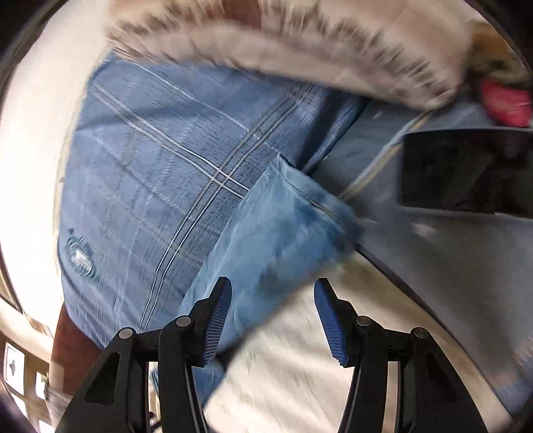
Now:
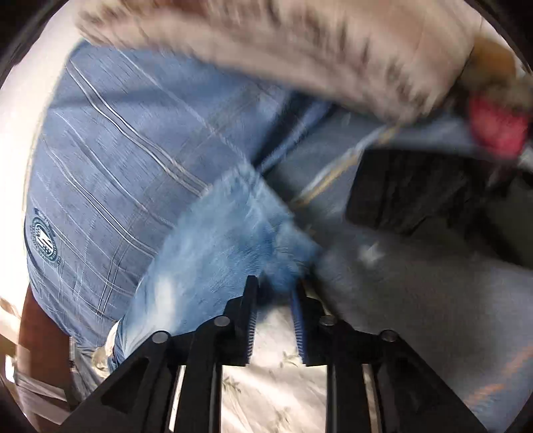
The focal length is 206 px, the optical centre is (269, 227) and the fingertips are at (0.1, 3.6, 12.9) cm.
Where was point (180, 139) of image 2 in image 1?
[223, 148]
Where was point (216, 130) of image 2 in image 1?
[261, 138]
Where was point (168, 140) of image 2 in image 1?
[211, 150]
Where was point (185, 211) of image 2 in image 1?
[231, 214]
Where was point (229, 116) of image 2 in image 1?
[273, 124]
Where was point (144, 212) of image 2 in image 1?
[190, 220]
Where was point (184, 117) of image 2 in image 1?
[226, 127]
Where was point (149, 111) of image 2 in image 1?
[189, 123]
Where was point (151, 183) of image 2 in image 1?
[196, 192]
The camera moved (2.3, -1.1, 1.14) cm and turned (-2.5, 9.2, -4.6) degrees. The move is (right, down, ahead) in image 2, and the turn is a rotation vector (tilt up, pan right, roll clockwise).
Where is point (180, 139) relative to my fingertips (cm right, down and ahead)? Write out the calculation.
In image 1: (223, 148)
Lens distortion: too large to triangulate
Depth ≈ 23.4 cm
Right of the camera ≈ -11.8 cm
Down from the camera ≈ -11.7 cm
From the fingertips = (right, down, depth) − fingertips = (-11.8, -11.7, 23.4) − (0.1, 3.6, 12.9) = (-11.9, -15.3, 10.5) cm
Is that point where the fingertips would close? no
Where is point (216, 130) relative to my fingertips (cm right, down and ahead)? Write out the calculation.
In image 1: (261, 138)
Lens distortion: too large to triangulate
Depth ≈ 23.4 cm
Right of the camera ≈ -6.7 cm
Down from the camera ≈ -12.4 cm
From the fingertips = (right, down, depth) − fingertips = (-6.7, -12.4, 23.4) − (0.1, 3.6, 12.9) = (-6.8, -16.0, 10.5) cm
Is that point where the fingertips would close? no
